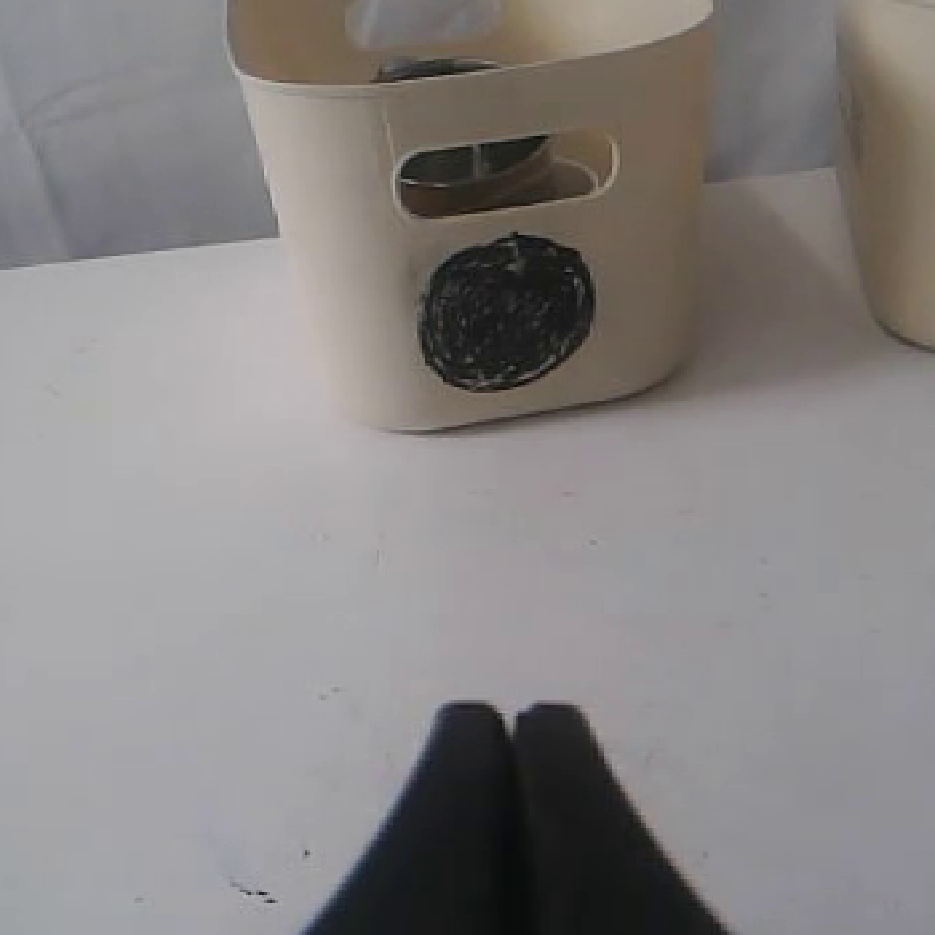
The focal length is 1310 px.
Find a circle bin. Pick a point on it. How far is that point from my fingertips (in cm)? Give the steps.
Where the fingertips would meet: at (510, 798), depth ~ 12.0 cm
Circle bin: at (530, 300), depth ~ 49.0 cm
Ahead = object depth - fingertip depth = 49.0 - 12.0 = 37.0 cm
Right of the fingertips ~ 1.3 cm
Down from the fingertips ~ -8.7 cm
Straight-line distance = sqrt(ahead**2 + right**2 + down**2) = sqrt(37.0**2 + 1.3**2 + (-8.7)**2) = 38.0 cm
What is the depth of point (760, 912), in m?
0.318
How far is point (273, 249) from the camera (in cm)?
70.3
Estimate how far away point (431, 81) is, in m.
0.433
